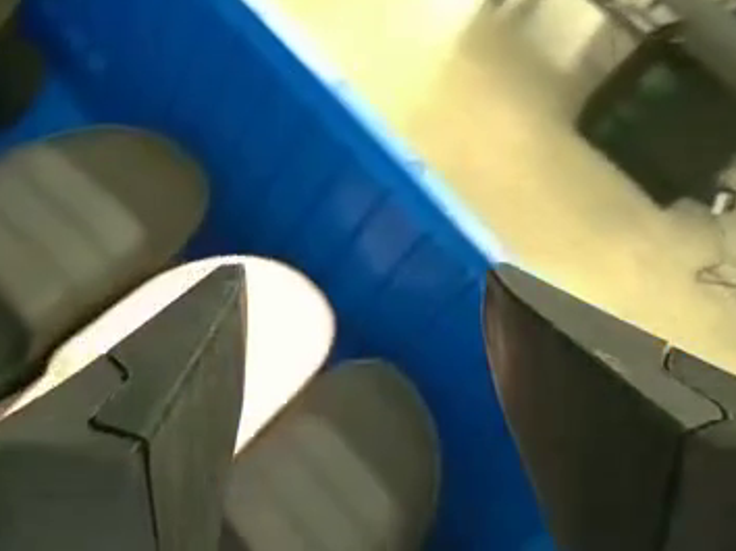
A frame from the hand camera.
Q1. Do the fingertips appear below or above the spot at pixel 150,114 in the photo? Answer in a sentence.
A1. The fingertips appear below the spot at pixel 150,114 in the photo.

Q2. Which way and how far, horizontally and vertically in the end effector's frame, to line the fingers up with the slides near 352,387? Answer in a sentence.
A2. The sideways and vertical offset from the gripper's axis to the slides near 352,387 is 0.7 centimeters right and 16.8 centimeters down.

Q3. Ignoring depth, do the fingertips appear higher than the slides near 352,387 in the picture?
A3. Yes.

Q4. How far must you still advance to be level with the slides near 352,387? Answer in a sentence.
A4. Ignoring sideways offset, the slides near 352,387 is ahead of the fingertips along the gripper's axis by 19.2 centimeters.

